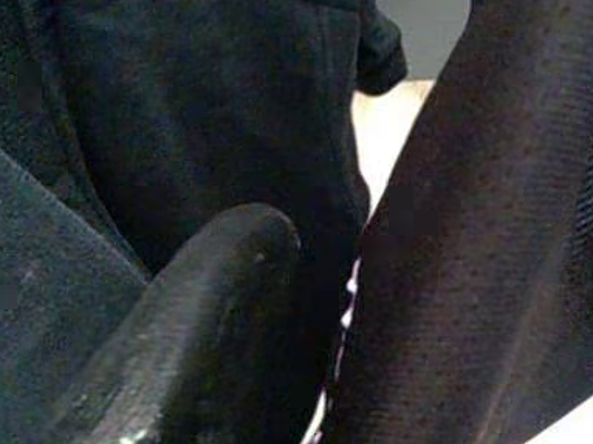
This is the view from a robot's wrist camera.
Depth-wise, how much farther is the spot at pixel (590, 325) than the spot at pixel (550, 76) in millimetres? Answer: 38 mm
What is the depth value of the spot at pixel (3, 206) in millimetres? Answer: 107 mm
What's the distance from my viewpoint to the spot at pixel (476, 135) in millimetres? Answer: 62 mm
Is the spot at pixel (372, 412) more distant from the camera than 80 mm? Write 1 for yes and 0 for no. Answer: 0
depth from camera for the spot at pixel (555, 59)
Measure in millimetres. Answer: 59 mm
